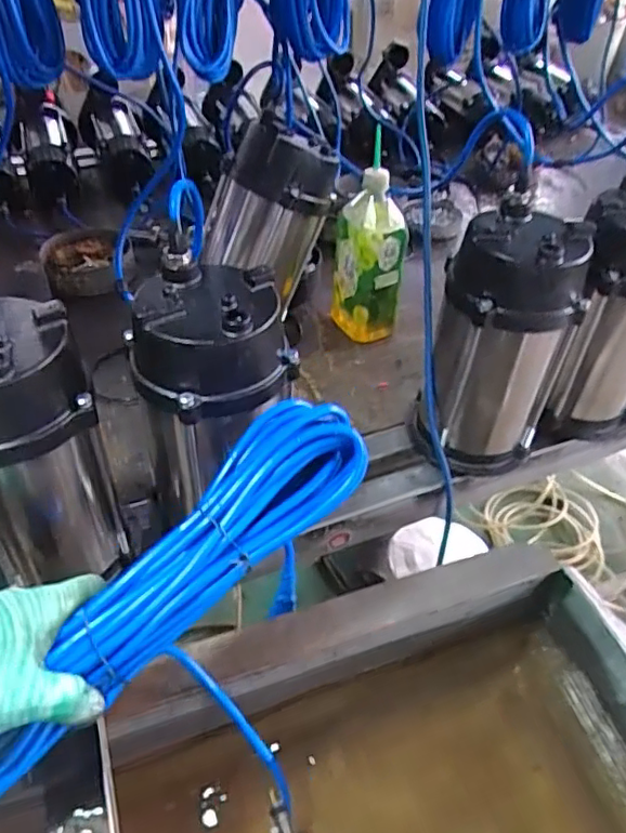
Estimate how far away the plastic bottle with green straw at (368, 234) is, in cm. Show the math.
Edge pixels: (379, 124), (362, 344)
True size ≈ 28.3 cm
Size in pixels = sqrt((379 - 362)^2 + (344 - 124)^2) = 221 px
Focal length ≈ 640 px
Distance = focal length * true size / size in pixels = 640 * 28.3 / 221 = 82.0 cm
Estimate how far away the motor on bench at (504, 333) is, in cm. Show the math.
Edge pixels: (527, 193), (481, 474)
True size ≈ 28.9 cm
Size in pixels = sqrt((527 - 481)^2 + (474 - 193)^2) = 285 px
Distance = focal length * true size / size in pixels = 640 * 28.9 / 285 = 64.9 cm
